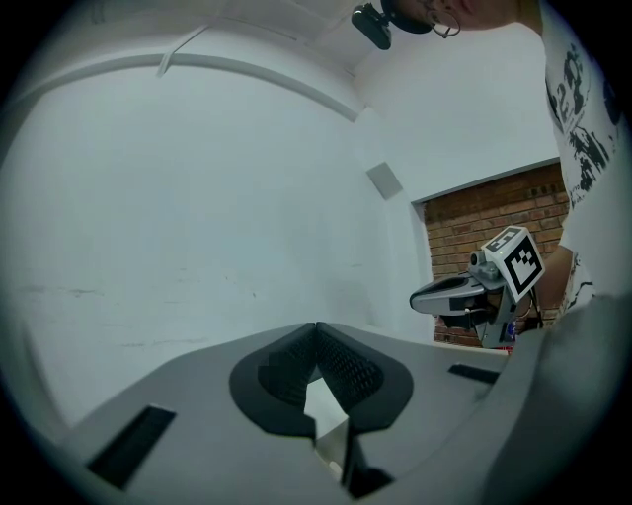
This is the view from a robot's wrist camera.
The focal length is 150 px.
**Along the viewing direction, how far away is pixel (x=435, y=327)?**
Approximately 90.0cm.

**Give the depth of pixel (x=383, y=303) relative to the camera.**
85.7cm, roughly.

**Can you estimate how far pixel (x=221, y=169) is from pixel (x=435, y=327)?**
160.5cm or so.

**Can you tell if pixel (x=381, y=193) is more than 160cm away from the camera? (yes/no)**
No

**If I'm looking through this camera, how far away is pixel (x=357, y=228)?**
79.9cm.

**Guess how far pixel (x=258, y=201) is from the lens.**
Maybe 51.9cm.

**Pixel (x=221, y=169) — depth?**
I'd say 45.2cm.

